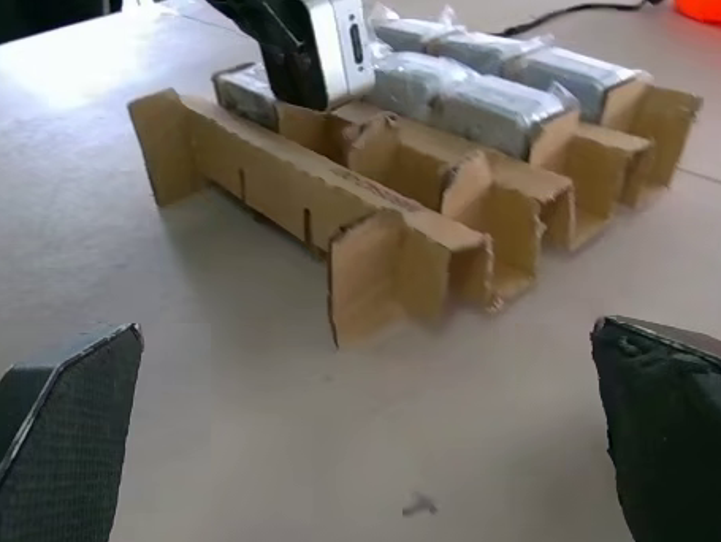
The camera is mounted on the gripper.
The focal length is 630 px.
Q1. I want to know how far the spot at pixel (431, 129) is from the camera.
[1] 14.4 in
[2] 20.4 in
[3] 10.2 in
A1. 3

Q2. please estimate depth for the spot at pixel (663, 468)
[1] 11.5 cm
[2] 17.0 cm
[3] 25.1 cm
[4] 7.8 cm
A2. 4

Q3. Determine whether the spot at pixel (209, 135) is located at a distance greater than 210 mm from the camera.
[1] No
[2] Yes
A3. 2

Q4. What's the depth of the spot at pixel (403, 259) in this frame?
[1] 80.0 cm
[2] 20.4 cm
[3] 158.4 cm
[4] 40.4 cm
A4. 2

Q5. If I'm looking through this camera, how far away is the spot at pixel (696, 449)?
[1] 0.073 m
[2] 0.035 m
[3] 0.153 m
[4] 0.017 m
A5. 1

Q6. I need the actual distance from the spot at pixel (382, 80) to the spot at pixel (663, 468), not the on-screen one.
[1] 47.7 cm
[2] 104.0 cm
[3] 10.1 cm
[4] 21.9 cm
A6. 4

